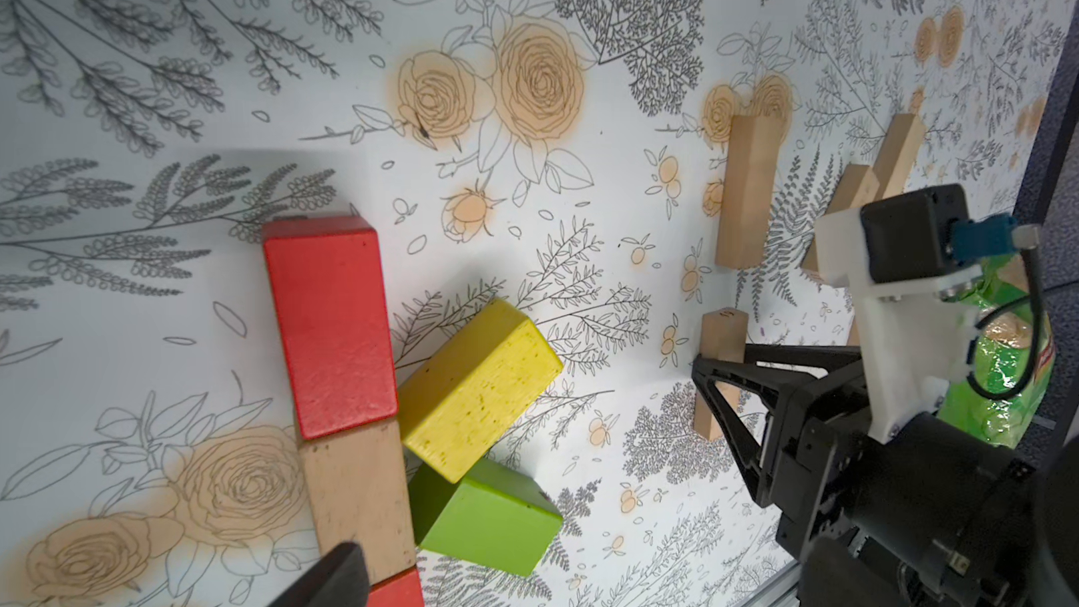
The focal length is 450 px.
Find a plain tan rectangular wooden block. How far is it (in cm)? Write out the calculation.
Location: (756, 140)
Opposite edges: (724, 188), (772, 195)
Size in the image = sqrt((772 - 724)^2 + (195 - 188)^2) = 49 px
True size ≈ 2.7 cm
Depth = focal length * true size / size in the image = 450 * 2.7 / 49 = 24.8 cm
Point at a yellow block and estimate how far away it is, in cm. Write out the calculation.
Location: (462, 399)
Opposite edges: (436, 352), (511, 425)
Size in the image = sqrt((511 - 436)^2 + (425 - 352)^2) = 105 px
True size ≈ 3.9 cm
Depth = focal length * true size / size in the image = 450 * 3.9 / 105 = 16.7 cm
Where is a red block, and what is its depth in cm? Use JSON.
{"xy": [320, 252], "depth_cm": 12.4}
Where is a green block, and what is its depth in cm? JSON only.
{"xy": [489, 519], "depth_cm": 18.1}
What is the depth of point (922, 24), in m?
0.316
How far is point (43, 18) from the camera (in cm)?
10.6
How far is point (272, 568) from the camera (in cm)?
16.8
